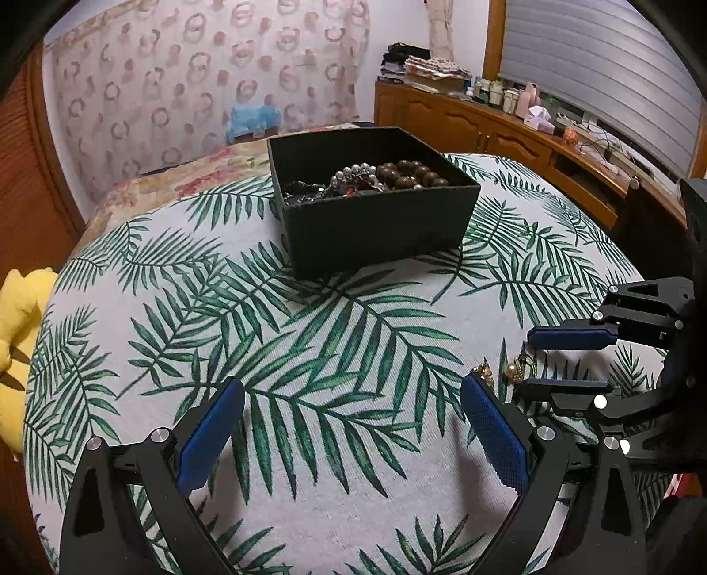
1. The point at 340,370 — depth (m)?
Roughly 0.137 meters
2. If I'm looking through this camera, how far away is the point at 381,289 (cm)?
Roughly 17.1 centimeters
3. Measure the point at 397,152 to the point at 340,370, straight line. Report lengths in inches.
Roughly 8.3 inches
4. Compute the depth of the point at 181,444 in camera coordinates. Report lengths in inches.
Roughly 2.5 inches
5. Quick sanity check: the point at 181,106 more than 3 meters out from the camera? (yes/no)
No
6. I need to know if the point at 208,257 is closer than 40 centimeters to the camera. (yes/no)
Yes
